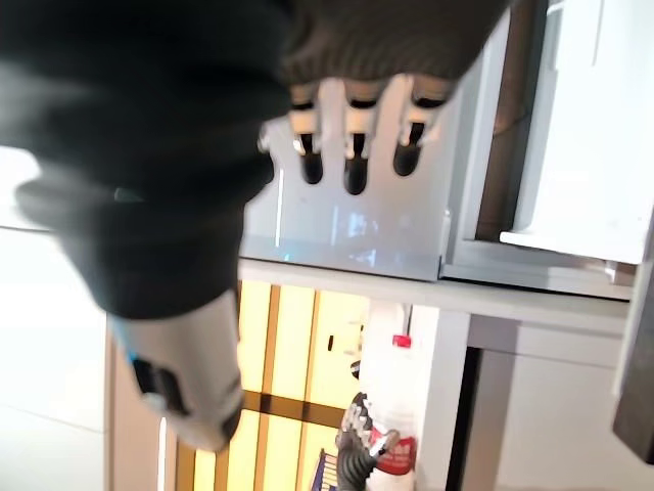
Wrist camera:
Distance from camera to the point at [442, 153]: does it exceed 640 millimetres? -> nope
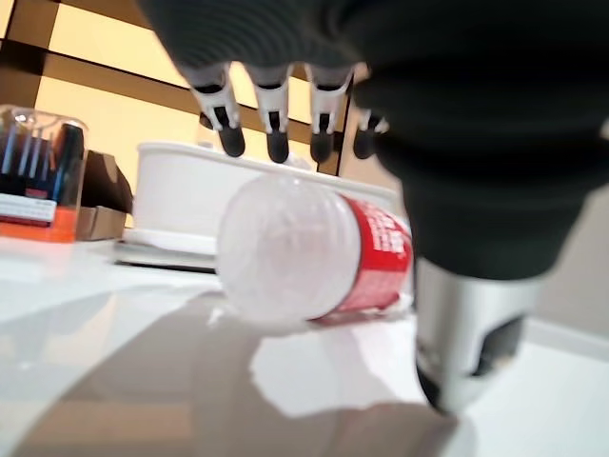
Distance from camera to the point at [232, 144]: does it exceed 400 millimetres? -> nope
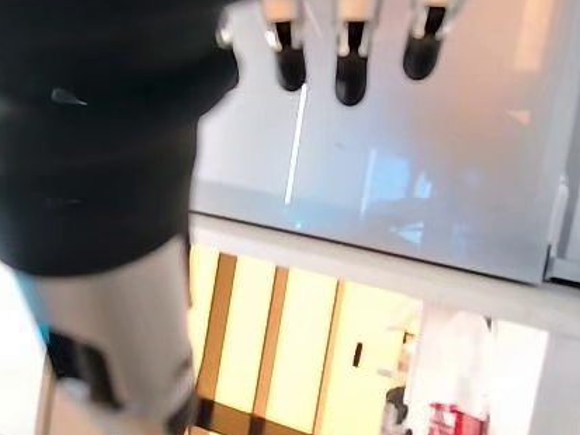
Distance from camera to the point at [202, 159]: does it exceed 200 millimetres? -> yep
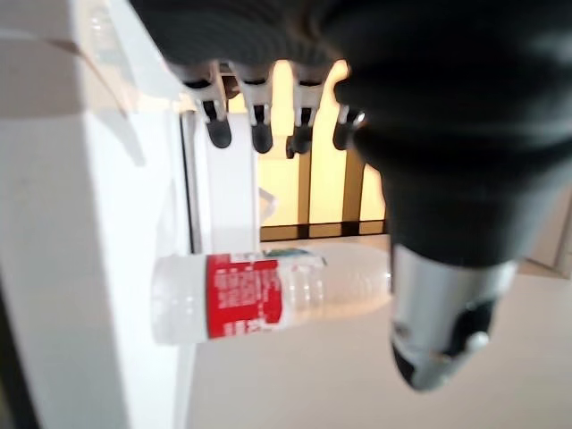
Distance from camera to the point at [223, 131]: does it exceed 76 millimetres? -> yep
